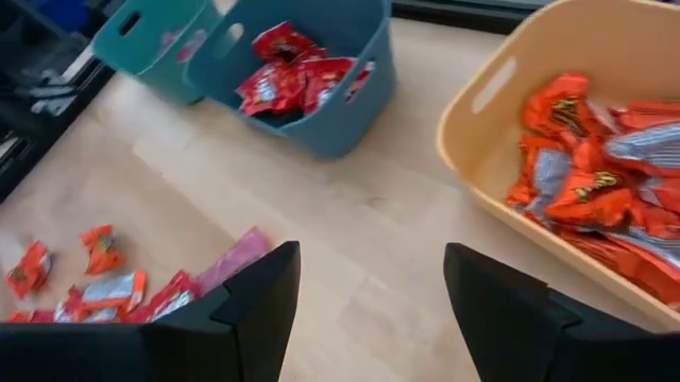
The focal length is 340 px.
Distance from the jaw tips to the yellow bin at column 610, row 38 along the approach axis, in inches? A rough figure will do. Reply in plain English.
The remaining forward travel before the fingers are even with the yellow bin at column 610, row 38 is 6 inches.
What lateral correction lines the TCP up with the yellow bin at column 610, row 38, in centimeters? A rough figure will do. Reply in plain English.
The lateral shift required before the jaws line up with the yellow bin at column 610, row 38 is 16 centimeters to the right.
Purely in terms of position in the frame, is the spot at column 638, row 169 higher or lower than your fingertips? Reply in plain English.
In the frame, the spot at column 638, row 169 appears higher than the fingertips.
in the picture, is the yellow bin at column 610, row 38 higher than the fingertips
Yes.
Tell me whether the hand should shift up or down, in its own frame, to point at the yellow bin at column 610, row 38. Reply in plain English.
To aim directly at the yellow bin at column 610, row 38, the end effector must shift, in its own frame, up.
